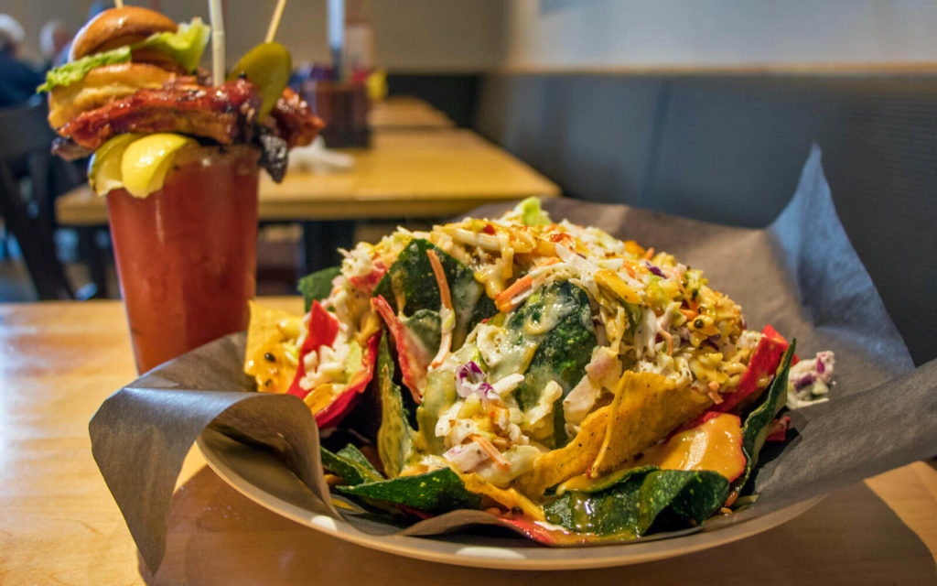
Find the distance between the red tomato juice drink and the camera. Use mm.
The red tomato juice drink sits about 584 mm away.
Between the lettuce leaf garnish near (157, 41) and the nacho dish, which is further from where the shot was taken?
The more distant is the lettuce leaf garnish.
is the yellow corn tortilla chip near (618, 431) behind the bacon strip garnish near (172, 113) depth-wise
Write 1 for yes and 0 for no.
0
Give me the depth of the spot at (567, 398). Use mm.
Roughly 465 mm from the viewpoint.
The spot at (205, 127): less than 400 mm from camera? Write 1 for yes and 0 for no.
0
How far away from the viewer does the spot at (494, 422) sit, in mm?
The camera is 453 mm from the spot at (494, 422).
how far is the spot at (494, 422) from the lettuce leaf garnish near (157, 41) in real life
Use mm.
Around 291 mm.
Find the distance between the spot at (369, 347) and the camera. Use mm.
512 mm or so.
